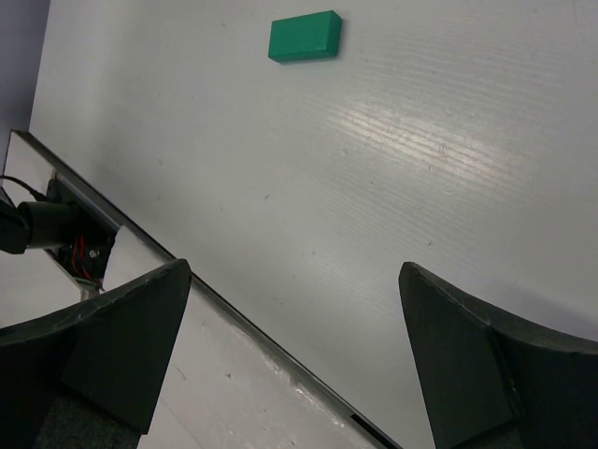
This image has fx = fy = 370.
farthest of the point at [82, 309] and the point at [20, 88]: the point at [20, 88]
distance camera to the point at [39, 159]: 58.1 centimeters
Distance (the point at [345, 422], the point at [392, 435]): 3.6 centimeters
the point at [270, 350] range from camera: 31.6 centimeters
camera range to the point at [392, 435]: 25.4 centimeters
